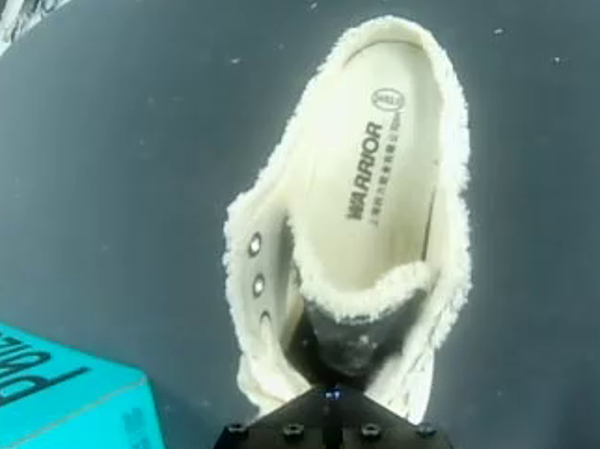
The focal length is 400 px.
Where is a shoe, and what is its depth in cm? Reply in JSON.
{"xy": [379, 241], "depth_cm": 18.0}
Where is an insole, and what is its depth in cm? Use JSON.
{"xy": [362, 209], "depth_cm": 18.3}
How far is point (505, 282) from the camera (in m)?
0.205
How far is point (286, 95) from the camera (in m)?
0.236
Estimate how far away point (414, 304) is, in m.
0.120
